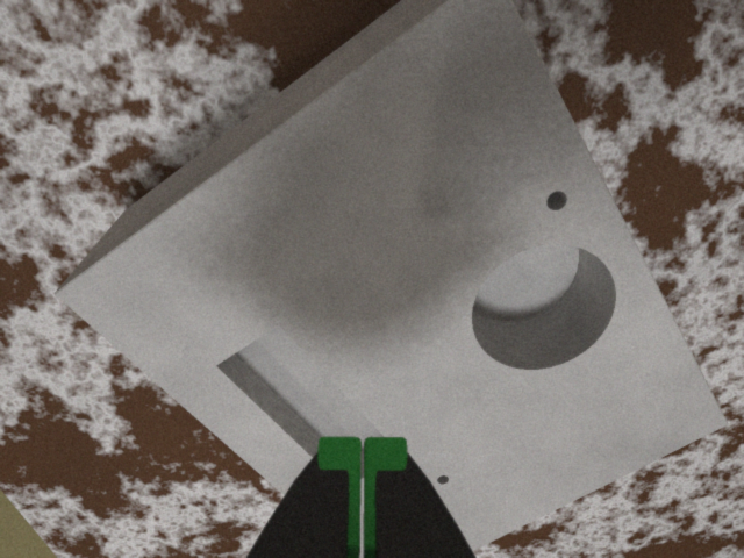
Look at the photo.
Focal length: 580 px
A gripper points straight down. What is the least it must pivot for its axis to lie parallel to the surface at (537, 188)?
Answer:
90°.
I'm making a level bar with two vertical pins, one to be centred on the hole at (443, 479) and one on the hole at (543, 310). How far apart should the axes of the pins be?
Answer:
8cm.
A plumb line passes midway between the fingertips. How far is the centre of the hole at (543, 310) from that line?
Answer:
6cm.
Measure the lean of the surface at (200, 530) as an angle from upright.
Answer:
90°.
